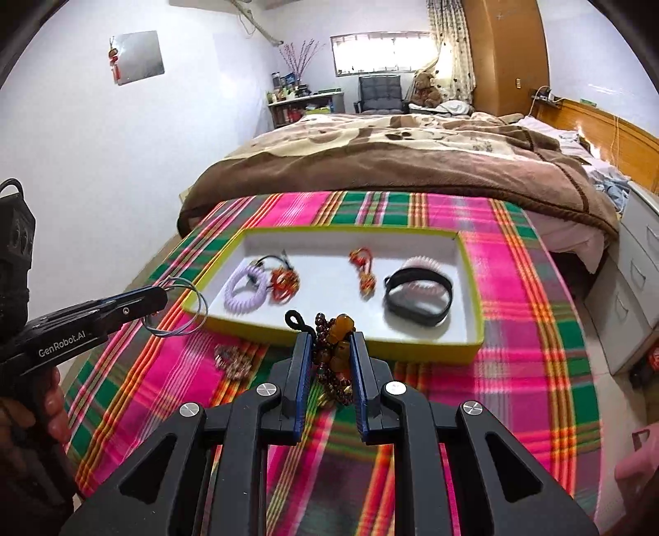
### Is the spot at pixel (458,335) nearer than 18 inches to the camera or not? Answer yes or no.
Yes

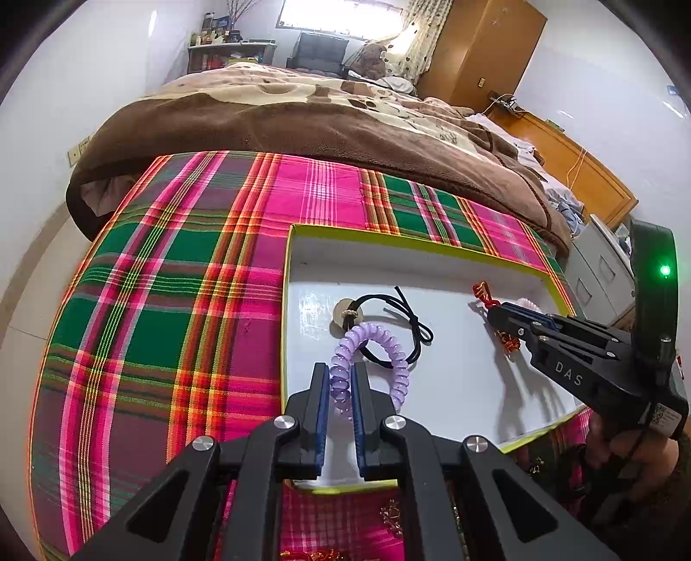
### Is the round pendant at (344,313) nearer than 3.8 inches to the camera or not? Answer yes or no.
No

